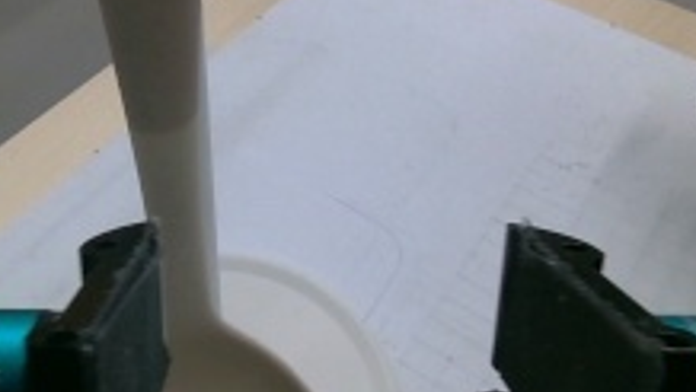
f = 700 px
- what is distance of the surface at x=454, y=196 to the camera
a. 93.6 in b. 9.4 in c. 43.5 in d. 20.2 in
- d. 20.2 in
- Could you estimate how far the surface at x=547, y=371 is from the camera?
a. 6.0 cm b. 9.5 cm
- b. 9.5 cm
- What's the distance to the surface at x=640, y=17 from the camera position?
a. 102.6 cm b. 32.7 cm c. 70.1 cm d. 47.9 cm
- c. 70.1 cm
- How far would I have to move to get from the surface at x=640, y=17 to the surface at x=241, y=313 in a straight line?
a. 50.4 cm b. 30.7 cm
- a. 50.4 cm
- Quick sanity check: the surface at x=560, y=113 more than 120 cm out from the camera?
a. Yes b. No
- b. No
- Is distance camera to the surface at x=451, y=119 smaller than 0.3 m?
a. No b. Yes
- a. No
